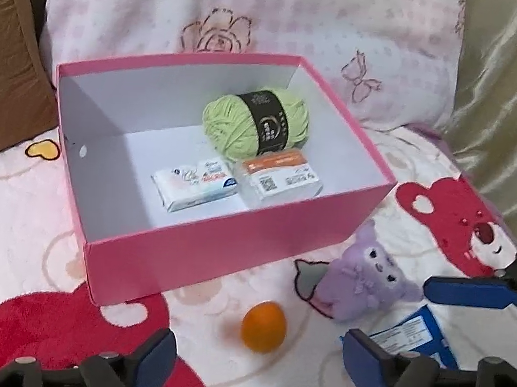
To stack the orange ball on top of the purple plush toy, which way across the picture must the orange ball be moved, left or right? right
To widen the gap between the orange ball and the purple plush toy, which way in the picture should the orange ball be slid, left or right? left
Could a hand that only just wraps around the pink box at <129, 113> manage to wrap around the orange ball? yes
